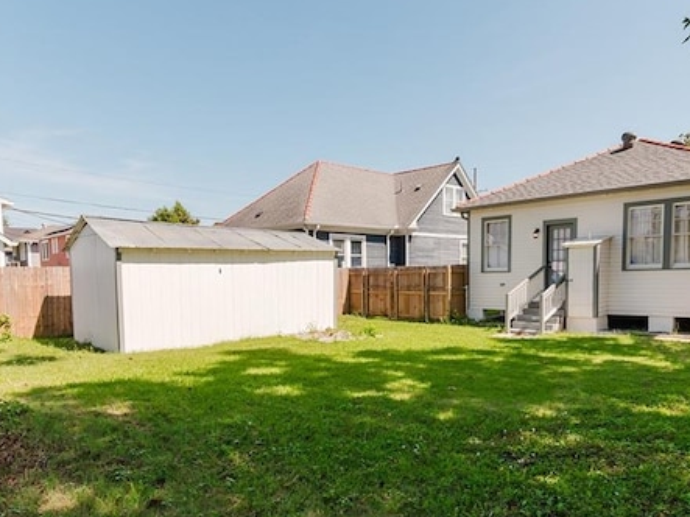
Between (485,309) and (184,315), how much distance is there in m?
8.77

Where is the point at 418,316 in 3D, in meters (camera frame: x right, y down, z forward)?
(2.51, 1.95, 14.62)

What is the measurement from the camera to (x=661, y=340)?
9.00m

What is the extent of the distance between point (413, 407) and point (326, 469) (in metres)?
1.76

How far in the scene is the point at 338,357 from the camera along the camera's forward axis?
824 cm

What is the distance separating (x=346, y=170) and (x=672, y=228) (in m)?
15.4

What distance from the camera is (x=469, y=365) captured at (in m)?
7.26

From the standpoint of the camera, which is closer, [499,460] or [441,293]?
[499,460]

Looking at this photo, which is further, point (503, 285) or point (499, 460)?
point (503, 285)

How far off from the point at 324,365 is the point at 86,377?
11.6ft

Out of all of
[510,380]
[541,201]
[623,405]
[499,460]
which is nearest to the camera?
[499,460]

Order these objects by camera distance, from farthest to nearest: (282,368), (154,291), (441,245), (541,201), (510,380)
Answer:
(441,245)
(541,201)
(154,291)
(282,368)
(510,380)

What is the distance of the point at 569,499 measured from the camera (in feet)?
9.26

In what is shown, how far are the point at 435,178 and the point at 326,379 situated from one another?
1676cm

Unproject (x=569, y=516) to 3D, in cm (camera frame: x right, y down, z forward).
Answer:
(141, 161, 265)

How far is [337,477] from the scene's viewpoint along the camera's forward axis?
339 centimetres

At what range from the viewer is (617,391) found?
5.28 meters

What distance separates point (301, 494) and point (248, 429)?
4.84 feet

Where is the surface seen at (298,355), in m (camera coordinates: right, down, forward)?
(-0.84, 1.84, 8.49)

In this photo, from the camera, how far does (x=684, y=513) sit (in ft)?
8.42

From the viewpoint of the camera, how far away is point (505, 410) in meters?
4.72

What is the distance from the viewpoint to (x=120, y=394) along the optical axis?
19.3 ft

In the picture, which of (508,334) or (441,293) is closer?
(508,334)
